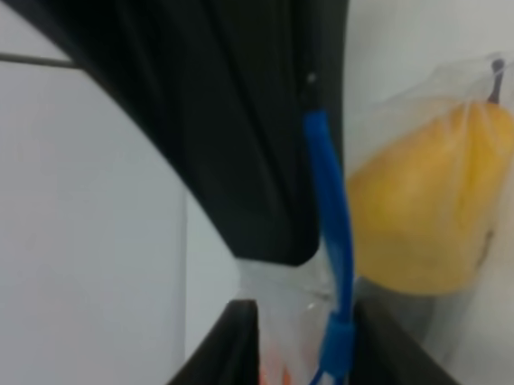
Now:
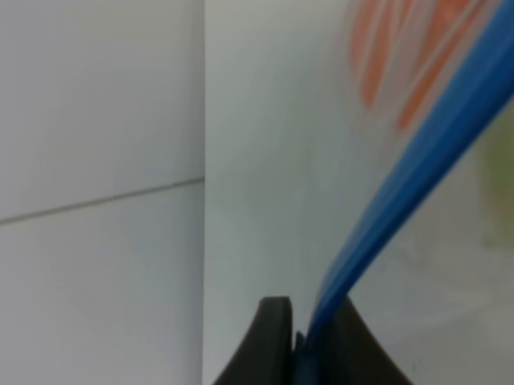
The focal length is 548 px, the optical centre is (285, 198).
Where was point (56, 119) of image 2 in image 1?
out of view
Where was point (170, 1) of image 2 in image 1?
[134, 376]
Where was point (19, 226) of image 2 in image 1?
out of view
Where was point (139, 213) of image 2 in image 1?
out of view
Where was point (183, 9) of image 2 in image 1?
[143, 383]
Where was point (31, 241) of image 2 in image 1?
out of view
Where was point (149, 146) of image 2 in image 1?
out of view
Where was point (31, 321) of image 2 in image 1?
out of view
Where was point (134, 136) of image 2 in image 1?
out of view
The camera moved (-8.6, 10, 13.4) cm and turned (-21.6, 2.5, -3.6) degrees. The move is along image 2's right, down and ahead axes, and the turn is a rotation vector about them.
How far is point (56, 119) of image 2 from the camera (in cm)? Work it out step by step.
Same point in image 1: out of view, so can't triangulate
Depth by eye ≈ 46.2 cm
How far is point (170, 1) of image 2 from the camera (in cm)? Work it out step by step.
Same point in image 1: (134, 376)
Lens distortion: small
With the camera's turn undone = (134, 376) rotated by (21.6, -2.5, 3.6) degrees = (111, 154)
Shift in y = 154 - 1 = 153 px
Pixels from centre = 154 - 198 = -44 px
Depth = (focal length * move down - pixels from centre * move ahead) / shift = (548 * 10 - (-44) * 13.4) / 153 = (5480 - (-589.6)) / 153 = 6069.6 / 153 = 39.7 cm
